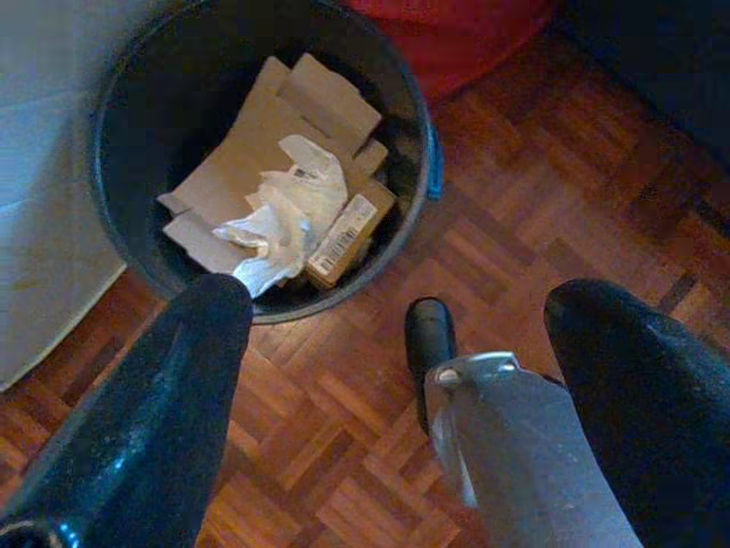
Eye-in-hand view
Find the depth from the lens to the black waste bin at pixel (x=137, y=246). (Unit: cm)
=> Close to 43.0 centimeters.
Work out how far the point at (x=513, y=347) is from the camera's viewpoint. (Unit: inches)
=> Roughly 25.5 inches from the viewpoint.
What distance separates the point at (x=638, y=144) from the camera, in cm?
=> Roughly 64.3 centimeters from the viewpoint.
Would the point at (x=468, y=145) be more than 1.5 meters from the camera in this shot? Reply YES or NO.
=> NO
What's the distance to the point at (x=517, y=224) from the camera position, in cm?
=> 65.1 centimeters from the camera.
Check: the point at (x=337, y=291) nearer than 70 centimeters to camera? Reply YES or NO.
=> YES
